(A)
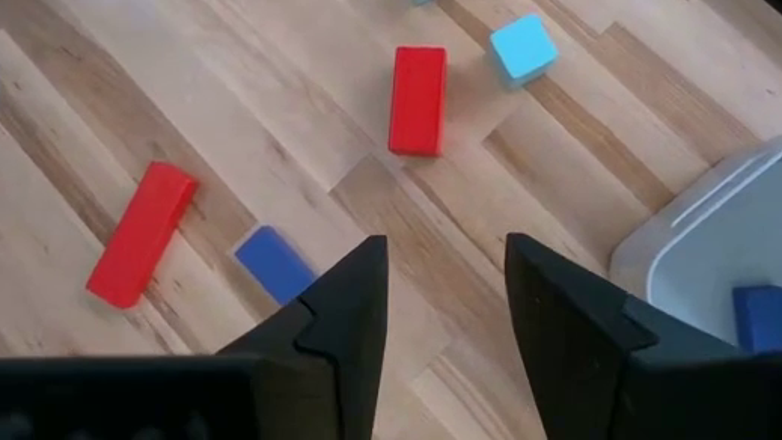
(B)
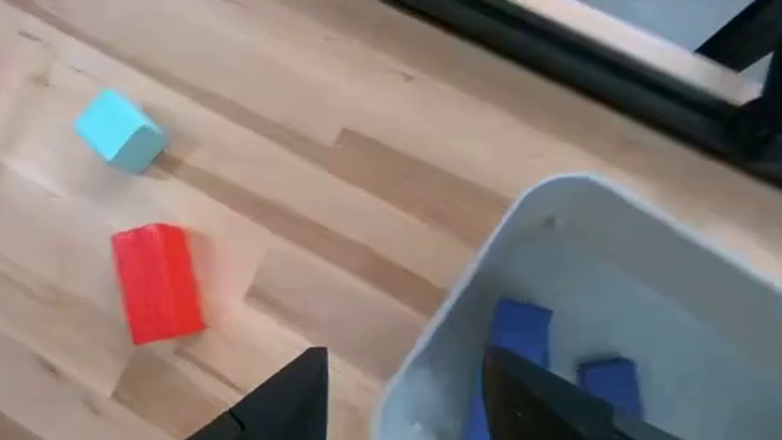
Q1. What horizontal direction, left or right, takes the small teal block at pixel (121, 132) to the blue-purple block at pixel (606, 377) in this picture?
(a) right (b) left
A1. (a) right

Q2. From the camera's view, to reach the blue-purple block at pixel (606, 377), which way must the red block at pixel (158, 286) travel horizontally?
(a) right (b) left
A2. (a) right

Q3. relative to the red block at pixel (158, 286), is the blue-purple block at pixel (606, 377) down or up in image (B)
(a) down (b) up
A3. (a) down

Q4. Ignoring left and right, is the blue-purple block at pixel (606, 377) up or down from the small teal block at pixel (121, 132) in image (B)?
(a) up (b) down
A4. (b) down

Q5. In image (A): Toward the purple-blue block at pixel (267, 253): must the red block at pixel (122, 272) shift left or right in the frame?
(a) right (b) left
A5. (a) right

